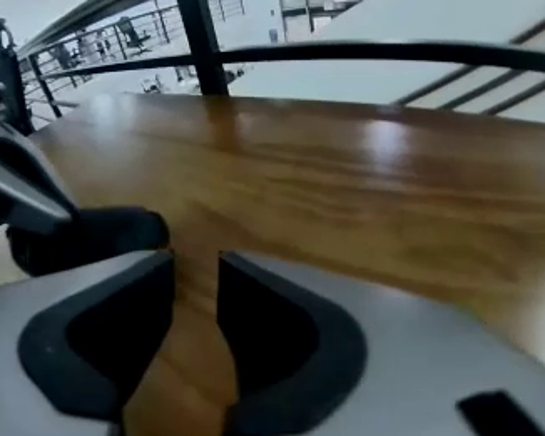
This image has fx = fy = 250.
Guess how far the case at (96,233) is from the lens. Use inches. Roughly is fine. 6 in
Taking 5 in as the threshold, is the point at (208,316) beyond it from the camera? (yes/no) Yes
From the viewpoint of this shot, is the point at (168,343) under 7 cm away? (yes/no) No
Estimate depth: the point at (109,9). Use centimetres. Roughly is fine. 43 cm
